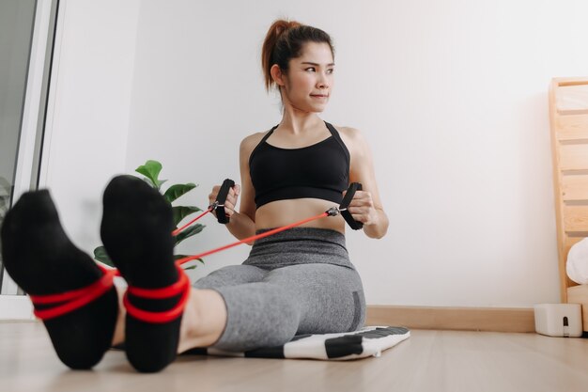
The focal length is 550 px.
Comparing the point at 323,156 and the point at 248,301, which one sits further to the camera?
the point at 323,156

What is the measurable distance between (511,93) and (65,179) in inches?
85.7

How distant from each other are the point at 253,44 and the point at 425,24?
36.5 inches

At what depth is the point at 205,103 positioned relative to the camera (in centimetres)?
303

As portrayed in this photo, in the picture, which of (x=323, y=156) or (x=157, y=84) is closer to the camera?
(x=323, y=156)

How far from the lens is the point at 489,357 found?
122cm

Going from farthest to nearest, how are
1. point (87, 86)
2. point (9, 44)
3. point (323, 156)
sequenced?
point (87, 86)
point (9, 44)
point (323, 156)

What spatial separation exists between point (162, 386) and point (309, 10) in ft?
8.31

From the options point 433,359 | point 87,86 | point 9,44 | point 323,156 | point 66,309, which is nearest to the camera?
point 66,309

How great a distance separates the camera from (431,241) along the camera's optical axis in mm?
2555

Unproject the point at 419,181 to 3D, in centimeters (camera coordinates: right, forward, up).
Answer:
(60, 262, 7)

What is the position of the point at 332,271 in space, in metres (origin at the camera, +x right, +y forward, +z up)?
(0.09, 1.32, -0.18)

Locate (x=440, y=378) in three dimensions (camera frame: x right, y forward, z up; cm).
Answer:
(23, 87, -29)

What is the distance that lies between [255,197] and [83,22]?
1679 millimetres

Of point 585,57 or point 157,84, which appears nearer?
point 585,57

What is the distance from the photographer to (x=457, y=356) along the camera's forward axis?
1.23 m

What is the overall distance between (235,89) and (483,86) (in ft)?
4.21

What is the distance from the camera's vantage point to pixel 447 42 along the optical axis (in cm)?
268

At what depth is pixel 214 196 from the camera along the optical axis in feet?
5.44

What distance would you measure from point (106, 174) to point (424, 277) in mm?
1751

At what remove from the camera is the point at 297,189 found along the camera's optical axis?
65.2 inches

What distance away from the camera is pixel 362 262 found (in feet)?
8.68

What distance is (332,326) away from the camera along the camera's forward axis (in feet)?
4.16
